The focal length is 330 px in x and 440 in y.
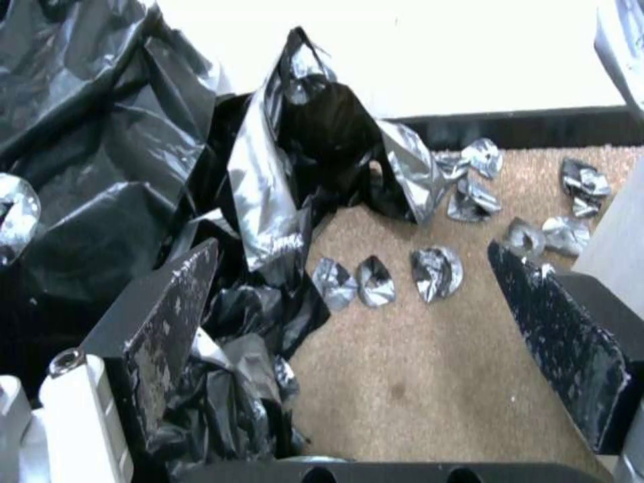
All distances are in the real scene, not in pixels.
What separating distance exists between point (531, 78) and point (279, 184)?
0.38 metres

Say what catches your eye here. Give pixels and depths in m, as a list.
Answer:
- bin [356, 269]: 0.459 m

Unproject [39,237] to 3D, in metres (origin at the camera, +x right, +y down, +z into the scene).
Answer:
(-0.239, -0.002, 0.274)

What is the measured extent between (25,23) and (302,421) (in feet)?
1.41

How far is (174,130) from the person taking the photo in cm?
36.6

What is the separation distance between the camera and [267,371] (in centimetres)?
33.8

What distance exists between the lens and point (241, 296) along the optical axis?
0.38m

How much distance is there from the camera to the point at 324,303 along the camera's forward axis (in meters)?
0.44

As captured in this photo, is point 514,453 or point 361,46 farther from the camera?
point 361,46

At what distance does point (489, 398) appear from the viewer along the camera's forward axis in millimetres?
361

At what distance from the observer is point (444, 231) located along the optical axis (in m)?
0.47

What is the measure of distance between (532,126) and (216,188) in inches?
18.60

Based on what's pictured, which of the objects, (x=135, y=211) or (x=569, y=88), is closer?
(x=135, y=211)

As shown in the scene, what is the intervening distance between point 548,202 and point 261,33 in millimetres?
451

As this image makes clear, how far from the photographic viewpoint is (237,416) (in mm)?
269

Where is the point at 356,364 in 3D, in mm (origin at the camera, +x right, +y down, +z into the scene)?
(42, 113, 402)

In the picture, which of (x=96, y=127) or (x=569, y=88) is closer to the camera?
(x=96, y=127)

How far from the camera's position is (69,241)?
28.5 cm
